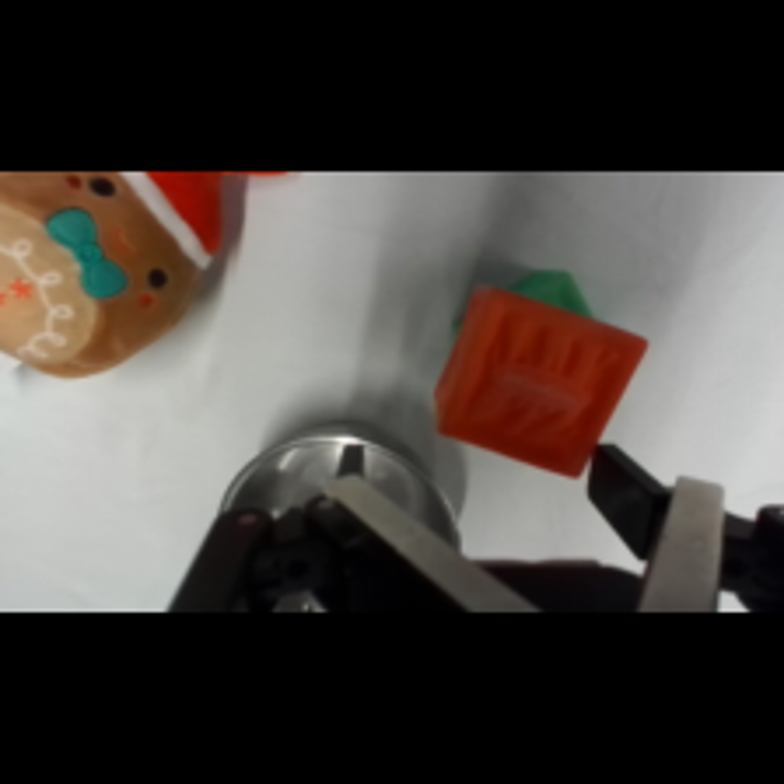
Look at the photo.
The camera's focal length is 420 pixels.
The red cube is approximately 5.8 cm in width.
